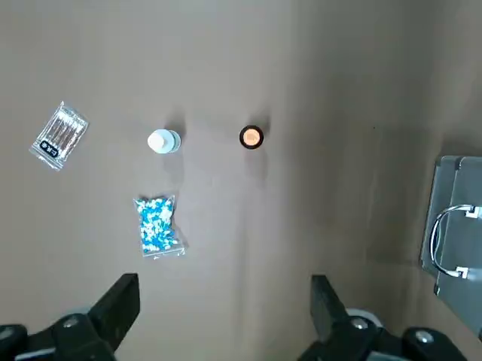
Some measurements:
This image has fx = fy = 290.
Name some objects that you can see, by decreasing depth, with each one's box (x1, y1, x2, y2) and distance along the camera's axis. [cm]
- blue white capsule bag: [134, 196, 185, 259], 63.1 cm
- silver foil packet: [29, 102, 88, 171], 61.0 cm
- white capped bottle: [148, 129, 181, 154], 51.9 cm

